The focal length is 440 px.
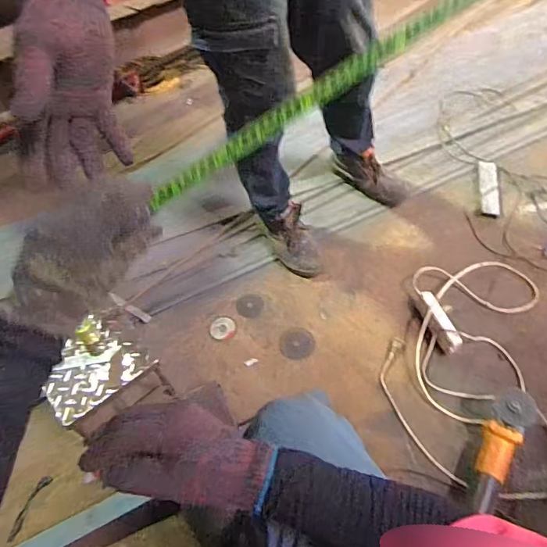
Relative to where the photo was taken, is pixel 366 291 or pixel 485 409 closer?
pixel 485 409

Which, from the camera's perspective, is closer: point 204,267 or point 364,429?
point 364,429

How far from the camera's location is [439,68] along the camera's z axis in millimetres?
1973

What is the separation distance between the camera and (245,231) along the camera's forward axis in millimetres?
1435

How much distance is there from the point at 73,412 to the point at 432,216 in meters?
1.18

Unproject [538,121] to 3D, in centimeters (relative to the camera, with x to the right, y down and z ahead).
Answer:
(101.2, -58.1, 167.2)

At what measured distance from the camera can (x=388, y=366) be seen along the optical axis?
3.606ft

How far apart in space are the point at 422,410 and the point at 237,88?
84.1cm

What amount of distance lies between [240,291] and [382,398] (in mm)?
502

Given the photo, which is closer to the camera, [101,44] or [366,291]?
[101,44]

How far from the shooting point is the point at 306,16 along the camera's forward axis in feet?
2.94

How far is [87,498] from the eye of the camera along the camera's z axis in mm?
1046

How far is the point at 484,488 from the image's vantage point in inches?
34.79

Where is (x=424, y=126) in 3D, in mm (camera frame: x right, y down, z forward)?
(599, -580, 1730)

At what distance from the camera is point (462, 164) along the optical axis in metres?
1.58

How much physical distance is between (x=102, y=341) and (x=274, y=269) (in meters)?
0.55

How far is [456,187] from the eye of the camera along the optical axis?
151.1 cm

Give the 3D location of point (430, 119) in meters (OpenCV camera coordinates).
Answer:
(0.629, -0.616, 1.755)

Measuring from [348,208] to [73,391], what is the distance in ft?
3.31

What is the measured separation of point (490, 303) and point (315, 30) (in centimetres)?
82.0

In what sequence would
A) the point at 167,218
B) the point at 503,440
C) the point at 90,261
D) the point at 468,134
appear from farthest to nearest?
the point at 468,134 > the point at 167,218 > the point at 503,440 > the point at 90,261

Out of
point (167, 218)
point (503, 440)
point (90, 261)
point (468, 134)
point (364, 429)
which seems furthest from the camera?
point (468, 134)

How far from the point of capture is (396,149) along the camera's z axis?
1.64 meters
